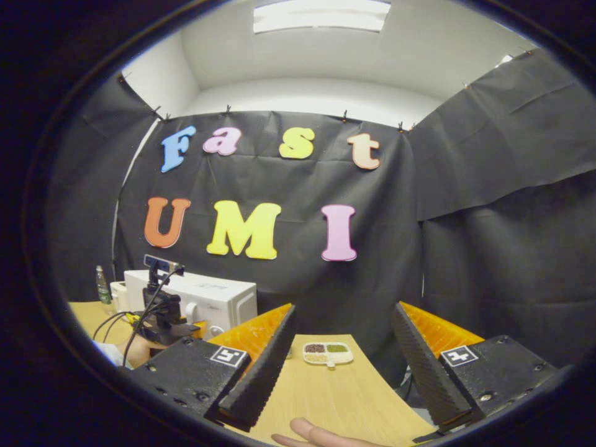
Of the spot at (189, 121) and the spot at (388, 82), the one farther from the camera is the spot at (388, 82).
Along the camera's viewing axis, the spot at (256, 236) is 97 cm out.
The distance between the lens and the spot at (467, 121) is 58 cm.
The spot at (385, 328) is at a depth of 81 cm.
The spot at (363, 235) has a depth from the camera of 95 cm.
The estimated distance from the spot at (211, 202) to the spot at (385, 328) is 117 cm.
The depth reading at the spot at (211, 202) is 102 cm.
